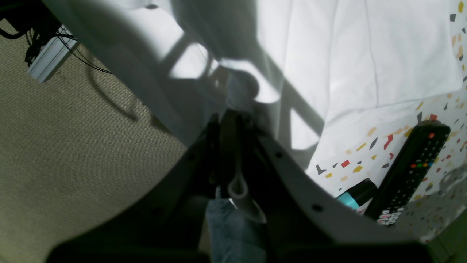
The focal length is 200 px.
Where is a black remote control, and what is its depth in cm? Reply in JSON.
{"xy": [408, 171], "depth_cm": 24.7}
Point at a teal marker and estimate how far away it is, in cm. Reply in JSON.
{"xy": [355, 195], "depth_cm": 24.3}
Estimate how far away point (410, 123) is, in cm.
23.7
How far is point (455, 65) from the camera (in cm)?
20.7
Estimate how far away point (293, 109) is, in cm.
16.9
